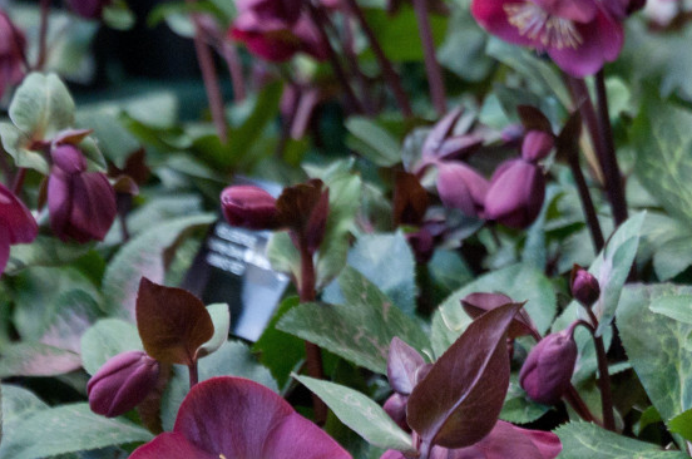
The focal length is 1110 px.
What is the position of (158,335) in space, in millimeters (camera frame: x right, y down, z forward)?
(-98, 56, 588)

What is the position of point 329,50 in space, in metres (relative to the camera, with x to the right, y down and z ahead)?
(-0.02, -0.18, 1.17)

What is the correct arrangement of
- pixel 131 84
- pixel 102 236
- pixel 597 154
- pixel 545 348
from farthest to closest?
pixel 131 84
pixel 597 154
pixel 102 236
pixel 545 348

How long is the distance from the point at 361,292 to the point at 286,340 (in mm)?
78

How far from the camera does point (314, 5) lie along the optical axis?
3.72 feet

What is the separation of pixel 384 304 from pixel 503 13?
0.89 feet

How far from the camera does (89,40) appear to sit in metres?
1.57

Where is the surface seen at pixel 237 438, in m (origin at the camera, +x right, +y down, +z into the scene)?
(-0.05, 0.10, 0.53)

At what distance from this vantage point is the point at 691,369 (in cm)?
68

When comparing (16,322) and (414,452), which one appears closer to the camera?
(414,452)

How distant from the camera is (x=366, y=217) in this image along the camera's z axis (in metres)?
0.93

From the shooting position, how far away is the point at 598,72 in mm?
834

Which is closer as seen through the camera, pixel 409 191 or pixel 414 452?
pixel 414 452

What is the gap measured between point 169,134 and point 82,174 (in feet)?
1.92

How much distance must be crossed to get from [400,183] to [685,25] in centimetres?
88

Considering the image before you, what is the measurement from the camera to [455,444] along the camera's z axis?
0.49 meters

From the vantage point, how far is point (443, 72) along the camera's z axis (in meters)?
1.44

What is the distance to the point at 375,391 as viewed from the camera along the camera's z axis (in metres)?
0.80

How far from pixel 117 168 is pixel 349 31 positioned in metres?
0.52

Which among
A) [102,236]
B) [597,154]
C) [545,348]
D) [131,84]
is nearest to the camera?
[545,348]

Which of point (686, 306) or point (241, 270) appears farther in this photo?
point (241, 270)

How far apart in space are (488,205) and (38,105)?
314mm

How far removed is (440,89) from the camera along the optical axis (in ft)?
3.95
